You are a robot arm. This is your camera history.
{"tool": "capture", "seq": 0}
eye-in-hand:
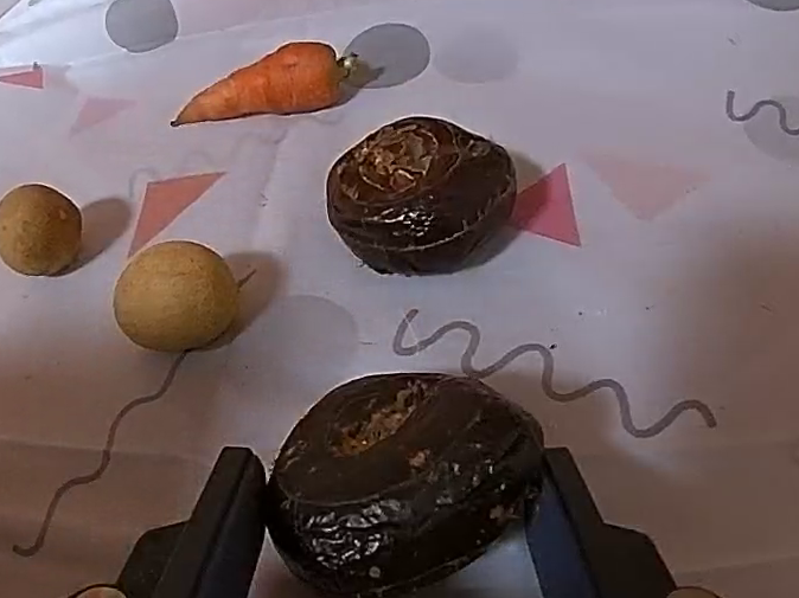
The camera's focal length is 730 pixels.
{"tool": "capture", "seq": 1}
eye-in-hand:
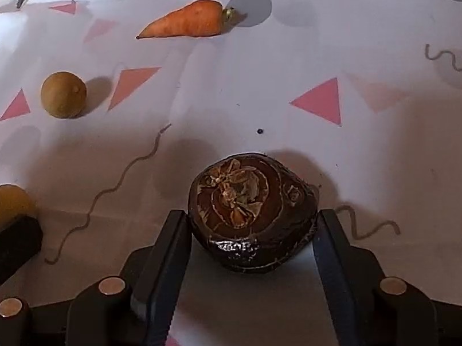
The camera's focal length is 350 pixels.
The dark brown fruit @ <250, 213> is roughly 0.039 meters across.
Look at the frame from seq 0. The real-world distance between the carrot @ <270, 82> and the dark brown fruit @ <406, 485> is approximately 0.146 meters.
